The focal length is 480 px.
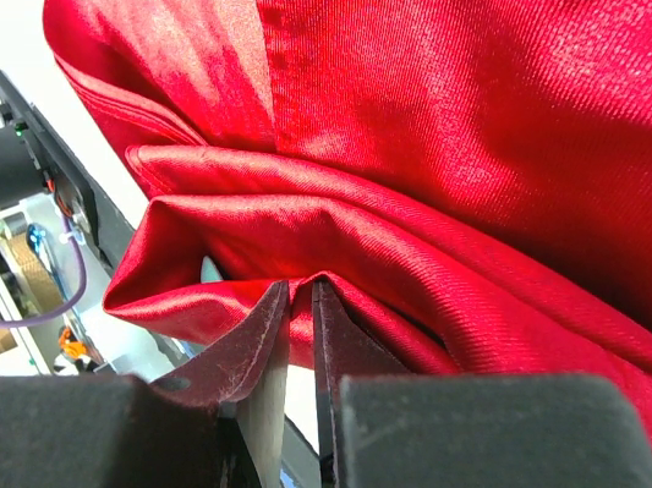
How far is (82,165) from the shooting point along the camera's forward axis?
35.0 cm

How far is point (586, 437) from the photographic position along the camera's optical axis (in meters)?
0.03

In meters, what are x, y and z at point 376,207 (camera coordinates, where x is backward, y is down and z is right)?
(-0.118, -0.009, 0.012)

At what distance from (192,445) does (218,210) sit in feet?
0.38

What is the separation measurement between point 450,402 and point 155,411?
2.5 cm

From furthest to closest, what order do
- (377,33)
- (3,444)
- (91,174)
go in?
(91,174) → (377,33) → (3,444)

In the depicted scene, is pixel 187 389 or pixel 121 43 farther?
pixel 121 43

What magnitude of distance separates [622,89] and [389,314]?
0.07 metres

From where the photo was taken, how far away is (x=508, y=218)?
3.87 inches

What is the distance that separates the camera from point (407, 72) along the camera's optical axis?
0.10 metres

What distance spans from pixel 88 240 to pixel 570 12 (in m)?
0.45

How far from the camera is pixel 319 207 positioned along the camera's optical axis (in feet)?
0.42

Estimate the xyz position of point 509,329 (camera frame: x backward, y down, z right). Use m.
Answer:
(-0.093, 0.016, 0.035)

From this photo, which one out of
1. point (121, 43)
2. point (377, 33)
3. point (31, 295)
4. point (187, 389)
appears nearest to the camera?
point (187, 389)

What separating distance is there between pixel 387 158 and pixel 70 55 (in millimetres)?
159

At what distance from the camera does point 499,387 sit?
34 millimetres

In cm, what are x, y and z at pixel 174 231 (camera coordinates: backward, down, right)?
(-18.7, -0.5, -5.9)

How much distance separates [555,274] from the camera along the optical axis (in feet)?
0.30

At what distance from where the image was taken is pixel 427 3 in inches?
3.54

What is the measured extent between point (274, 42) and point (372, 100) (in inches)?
1.33

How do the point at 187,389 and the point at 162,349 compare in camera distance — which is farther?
the point at 162,349

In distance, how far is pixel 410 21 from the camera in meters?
0.10
